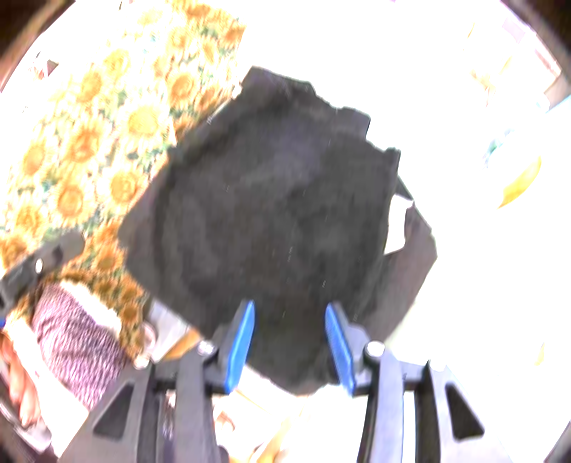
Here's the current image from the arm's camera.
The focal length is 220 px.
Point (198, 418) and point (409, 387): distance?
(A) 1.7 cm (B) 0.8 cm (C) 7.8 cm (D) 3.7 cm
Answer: (C) 7.8 cm
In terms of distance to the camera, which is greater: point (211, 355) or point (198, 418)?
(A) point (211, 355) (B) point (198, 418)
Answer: (A) point (211, 355)
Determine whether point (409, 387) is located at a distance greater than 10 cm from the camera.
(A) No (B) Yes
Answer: (A) No
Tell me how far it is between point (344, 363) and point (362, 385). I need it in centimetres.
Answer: 1.4 cm
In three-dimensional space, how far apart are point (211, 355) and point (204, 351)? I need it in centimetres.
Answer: 0.3 cm
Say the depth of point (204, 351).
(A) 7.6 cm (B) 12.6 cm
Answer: (A) 7.6 cm
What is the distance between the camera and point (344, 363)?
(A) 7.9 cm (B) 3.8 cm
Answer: (A) 7.9 cm
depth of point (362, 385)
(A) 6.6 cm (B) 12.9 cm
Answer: (A) 6.6 cm
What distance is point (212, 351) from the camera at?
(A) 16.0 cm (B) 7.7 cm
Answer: (B) 7.7 cm
